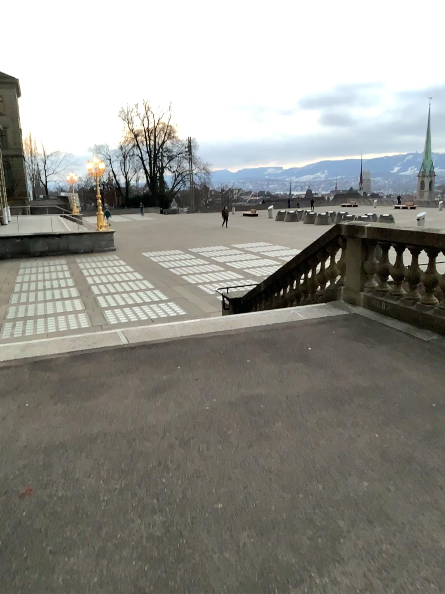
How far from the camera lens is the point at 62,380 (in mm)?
4266

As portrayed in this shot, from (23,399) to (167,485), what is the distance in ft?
5.78

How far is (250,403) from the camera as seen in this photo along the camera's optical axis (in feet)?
12.2

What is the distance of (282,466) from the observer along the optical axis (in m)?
2.84

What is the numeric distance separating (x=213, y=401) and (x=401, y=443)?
1388 mm

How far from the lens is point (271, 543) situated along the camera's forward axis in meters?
2.22

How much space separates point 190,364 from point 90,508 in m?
2.17

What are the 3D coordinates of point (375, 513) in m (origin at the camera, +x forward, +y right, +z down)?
(2.41, 0.75, 1.09)

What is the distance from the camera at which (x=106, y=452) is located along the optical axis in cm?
307

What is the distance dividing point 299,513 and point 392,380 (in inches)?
76.9

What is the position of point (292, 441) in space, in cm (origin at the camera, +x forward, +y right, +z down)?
(313, 45, 96)

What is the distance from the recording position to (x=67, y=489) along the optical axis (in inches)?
106

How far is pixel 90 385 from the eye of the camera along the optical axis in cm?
415

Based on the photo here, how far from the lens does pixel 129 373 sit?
4.41 meters

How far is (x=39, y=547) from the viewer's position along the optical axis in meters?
2.24

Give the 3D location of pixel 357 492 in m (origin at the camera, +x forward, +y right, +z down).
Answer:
(2.58, 0.71, 1.06)

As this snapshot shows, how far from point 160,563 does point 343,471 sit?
117 cm
